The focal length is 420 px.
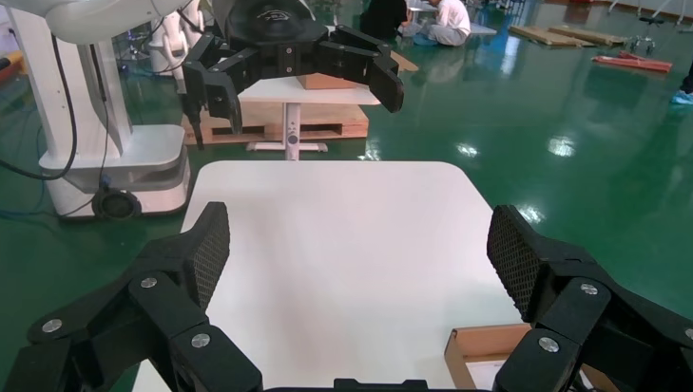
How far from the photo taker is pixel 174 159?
162.8cm

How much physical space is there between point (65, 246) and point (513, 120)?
111.46 inches

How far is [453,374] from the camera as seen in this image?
1.630 feet

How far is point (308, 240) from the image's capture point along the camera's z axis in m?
0.69

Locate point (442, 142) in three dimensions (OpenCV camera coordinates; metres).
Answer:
(0.620, -0.346, 2.702)

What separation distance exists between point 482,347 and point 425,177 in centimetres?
42.0

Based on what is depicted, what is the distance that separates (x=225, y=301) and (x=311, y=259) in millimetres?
145

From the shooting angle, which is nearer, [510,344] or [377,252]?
[510,344]

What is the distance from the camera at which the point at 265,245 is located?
0.68 metres

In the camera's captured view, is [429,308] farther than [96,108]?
No

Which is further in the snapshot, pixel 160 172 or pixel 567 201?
pixel 567 201

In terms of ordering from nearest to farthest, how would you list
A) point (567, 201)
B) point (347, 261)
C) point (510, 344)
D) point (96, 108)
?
point (510, 344)
point (347, 261)
point (96, 108)
point (567, 201)

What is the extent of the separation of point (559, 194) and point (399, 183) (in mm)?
1761

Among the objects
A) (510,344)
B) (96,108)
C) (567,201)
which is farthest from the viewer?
(567,201)

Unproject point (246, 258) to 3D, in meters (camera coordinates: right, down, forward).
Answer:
(-0.158, 0.099, 0.652)

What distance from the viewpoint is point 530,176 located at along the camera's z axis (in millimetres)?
2394

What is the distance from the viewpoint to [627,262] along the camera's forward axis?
1839 mm

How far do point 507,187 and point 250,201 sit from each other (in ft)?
6.05

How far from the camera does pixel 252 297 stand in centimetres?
59.0

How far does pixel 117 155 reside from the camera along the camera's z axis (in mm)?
1606

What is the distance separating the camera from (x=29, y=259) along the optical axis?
5.237ft

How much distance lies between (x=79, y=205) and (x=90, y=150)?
0.29 metres

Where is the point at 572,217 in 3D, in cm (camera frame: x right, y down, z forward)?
(112.6, 10.8, 208.5)
